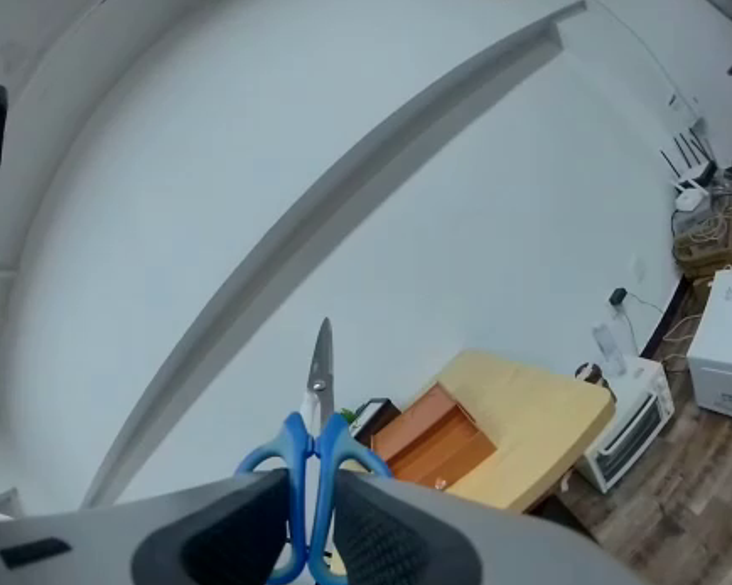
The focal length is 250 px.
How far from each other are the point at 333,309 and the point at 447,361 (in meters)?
0.472

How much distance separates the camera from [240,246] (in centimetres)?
79.5

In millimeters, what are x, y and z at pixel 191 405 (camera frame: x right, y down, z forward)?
(-773, 490, 887)

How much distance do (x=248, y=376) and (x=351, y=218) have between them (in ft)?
2.438

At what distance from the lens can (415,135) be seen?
1.010 m

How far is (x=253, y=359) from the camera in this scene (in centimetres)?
91.3

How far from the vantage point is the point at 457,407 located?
52.3 centimetres

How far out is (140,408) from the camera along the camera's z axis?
78.5cm

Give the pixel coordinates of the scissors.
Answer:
[314,454]

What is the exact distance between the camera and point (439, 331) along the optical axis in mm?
945

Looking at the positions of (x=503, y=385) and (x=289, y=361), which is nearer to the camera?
(x=503, y=385)

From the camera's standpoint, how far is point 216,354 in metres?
0.909

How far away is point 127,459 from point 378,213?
1.853m

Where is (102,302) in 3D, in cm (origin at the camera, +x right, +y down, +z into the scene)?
(-115.7, -1.5, 77.0)

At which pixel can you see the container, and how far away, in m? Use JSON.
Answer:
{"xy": [434, 440], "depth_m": 0.535}

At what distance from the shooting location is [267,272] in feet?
3.084

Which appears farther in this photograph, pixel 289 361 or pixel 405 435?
pixel 289 361

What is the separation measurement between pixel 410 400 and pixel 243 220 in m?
0.889

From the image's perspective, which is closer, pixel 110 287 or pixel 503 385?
pixel 503 385
